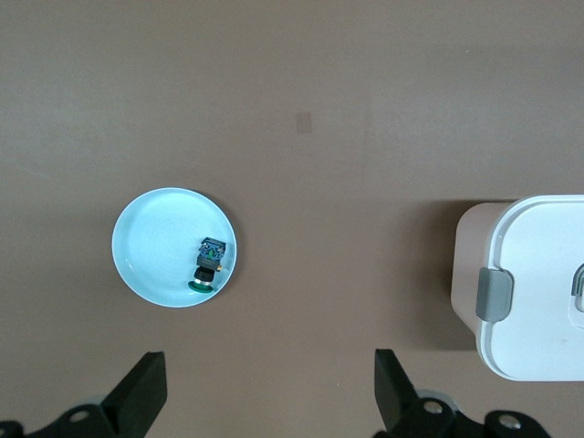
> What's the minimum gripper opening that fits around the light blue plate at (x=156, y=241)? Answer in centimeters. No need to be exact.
19 cm
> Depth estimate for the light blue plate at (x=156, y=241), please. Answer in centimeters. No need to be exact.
54 cm
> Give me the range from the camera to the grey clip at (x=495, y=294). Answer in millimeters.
410 mm
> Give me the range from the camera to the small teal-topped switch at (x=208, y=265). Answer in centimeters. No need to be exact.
52 cm
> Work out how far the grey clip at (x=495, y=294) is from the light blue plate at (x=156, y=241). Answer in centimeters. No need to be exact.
47 cm
